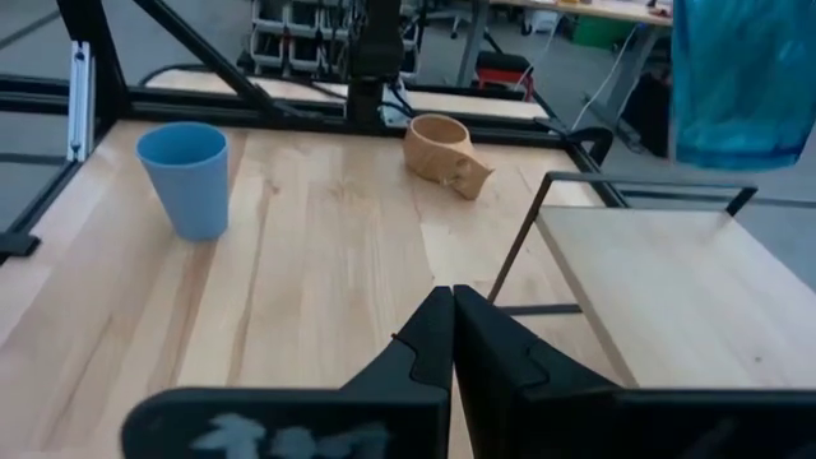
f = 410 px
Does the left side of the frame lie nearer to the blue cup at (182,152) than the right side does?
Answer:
Yes.
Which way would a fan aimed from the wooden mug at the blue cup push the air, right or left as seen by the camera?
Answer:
Left.
